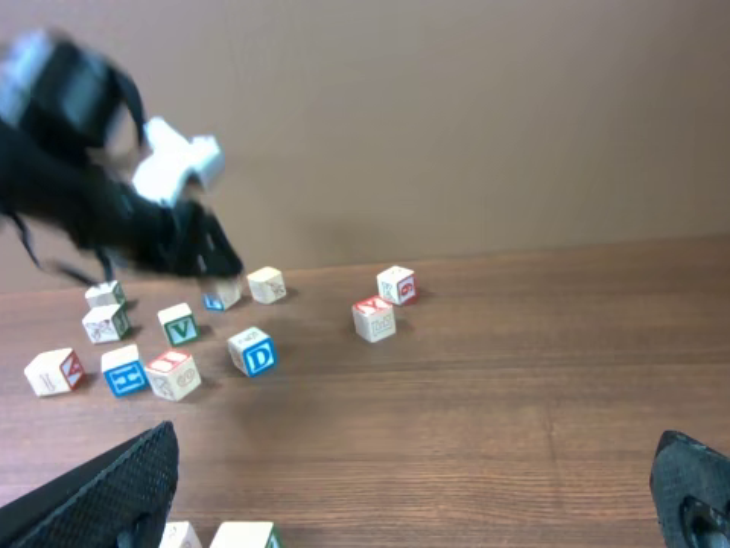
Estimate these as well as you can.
If the pale block at (374,317) drifted to the left in the image and the blue-marked cube at (248,344) didn't move, would the two get closer horizontally? Yes
Between the blue-marked cube at (248,344) and the pale block at (374,317), which has the larger pixel column number, counting from the image's left edge: the blue-marked cube at (248,344) or the pale block at (374,317)? The pale block
